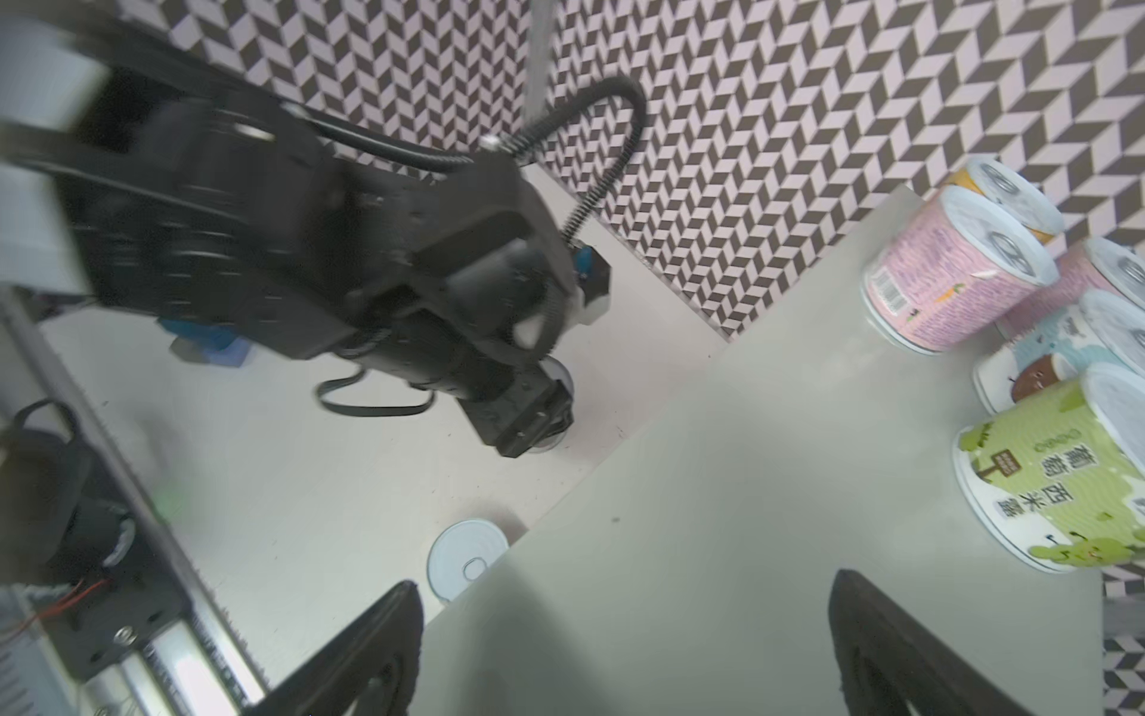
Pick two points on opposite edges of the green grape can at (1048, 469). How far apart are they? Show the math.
Physical span ≈ 8.2 cm
Edges: (1048, 388), (1048, 571)
Span in the image = 571 − 388 = 183 px
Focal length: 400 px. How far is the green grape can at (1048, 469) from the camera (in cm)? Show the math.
Depth = focal length × physical span / span in the image = 400 × 8.2 / 183 = 17.9 cm
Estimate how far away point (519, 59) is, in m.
0.669
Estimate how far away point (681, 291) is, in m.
0.742
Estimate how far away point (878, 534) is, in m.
0.173
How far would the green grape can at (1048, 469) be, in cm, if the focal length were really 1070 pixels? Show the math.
Depth = focal length × physical span / span in the image = 1070 × 8.2 / 183 = 47.9 cm
